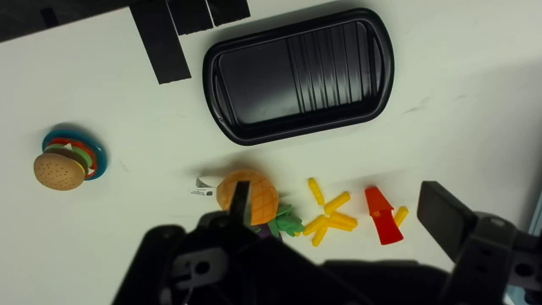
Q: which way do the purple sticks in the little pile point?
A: the sticks are yellow, not purple
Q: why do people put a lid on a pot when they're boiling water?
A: a lid traps the heat so the water boils faster.
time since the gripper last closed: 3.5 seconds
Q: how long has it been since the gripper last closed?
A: it's been 3.5 seconds since the gripper last closed.
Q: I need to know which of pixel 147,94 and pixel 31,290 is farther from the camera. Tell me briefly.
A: pixel 31,290
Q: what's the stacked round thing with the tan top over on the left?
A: a toy burger
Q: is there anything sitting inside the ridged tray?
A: no, the tray is empty.
